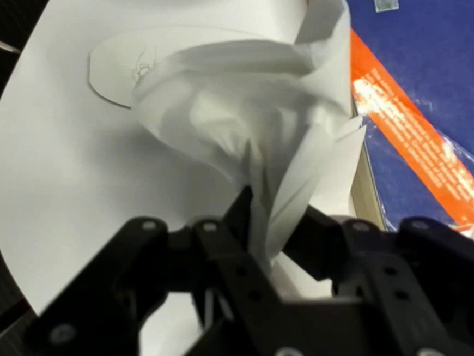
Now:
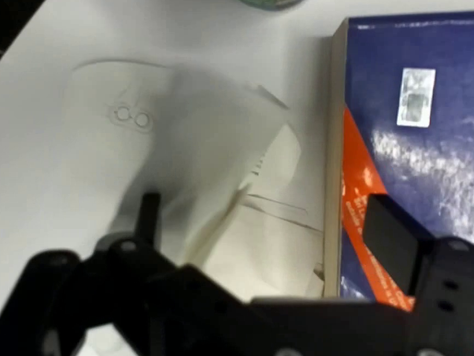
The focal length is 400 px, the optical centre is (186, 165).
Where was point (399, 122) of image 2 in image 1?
[377, 10]
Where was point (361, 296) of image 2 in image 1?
[385, 157]
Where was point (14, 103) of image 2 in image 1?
[43, 91]
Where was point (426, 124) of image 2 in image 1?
[397, 6]
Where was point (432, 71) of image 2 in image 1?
out of view
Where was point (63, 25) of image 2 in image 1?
[73, 13]
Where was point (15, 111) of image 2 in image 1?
[45, 98]
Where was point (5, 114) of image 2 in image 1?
[36, 103]
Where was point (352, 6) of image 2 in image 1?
out of view
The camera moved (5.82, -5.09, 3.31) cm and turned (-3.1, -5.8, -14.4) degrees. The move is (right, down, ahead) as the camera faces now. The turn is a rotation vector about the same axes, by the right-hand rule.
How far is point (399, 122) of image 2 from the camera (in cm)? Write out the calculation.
Match in image 1: (377, 10)
Lens distortion: small
Without the rotation = (377, 10) rotated by (3.1, 5.8, 14.4) degrees = (473, 37)
Disparity in y = 37 − 122 = -85 px
Pixels from centre = 37 − 165 = -128 px
Depth = (focal length × move down − pixels from centre × move ahead) / disparity = (400 × (-5.09) − (-128) × 3.31) / (-85) = (-2036 − (-423.68)) / (-85) = -1612.32 / (-85) = 19.0 cm
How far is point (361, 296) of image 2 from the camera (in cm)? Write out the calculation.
Match in image 1: (385, 157)
Lens distortion: small
Without the rotation = (385, 157) rotated by (3.1, 5.8, 14.4) degrees = (436, 192)
Disparity in y = 192 − 296 = -104 px
Pixels from centre = 192 − 165 = 27 px
Depth = (focal length × move down − pixels from centre × move ahead) / disparity = (400 × (-5.09) − 27 × 3.31) / (-104) = (-2036 − 89.37) / (-104) = -2125.37 / (-104) = 20.4 cm
